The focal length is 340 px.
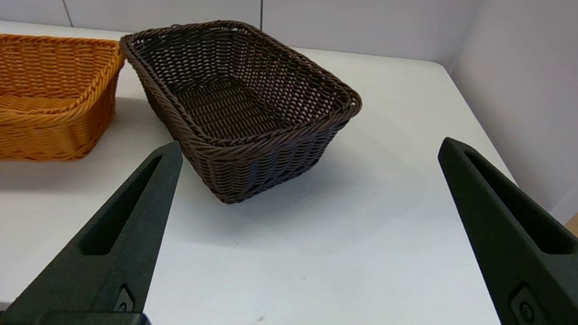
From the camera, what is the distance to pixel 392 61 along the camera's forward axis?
2.574ft

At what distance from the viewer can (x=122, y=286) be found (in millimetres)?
76

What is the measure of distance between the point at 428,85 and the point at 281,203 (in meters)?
0.461

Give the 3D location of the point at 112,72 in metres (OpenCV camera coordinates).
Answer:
(-0.250, -0.128, 0.464)

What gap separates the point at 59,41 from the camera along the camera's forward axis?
518 millimetres

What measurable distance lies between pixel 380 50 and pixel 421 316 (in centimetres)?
62.5

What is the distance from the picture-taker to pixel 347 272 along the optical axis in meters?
0.361

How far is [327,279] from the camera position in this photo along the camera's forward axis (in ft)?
1.158

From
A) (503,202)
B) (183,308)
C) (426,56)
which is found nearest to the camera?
(503,202)

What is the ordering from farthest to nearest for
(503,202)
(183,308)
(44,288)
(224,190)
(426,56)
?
(426,56) → (224,190) → (183,308) → (503,202) → (44,288)

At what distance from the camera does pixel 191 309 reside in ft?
1.041

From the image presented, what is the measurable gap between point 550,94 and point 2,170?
2.518 ft

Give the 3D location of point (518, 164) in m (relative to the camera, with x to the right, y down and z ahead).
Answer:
(0.362, 0.002, 0.536)

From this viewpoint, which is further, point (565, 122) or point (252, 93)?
point (252, 93)

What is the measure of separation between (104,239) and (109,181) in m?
0.399

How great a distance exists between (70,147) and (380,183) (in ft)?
1.390

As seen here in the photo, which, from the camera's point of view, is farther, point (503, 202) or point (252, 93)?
point (252, 93)

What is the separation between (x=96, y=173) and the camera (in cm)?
44.5

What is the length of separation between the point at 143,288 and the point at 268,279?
0.275 metres

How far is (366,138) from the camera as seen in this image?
0.547 m

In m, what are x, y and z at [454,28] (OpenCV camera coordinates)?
(0.365, -0.296, 0.748)

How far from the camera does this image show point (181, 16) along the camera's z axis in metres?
0.764
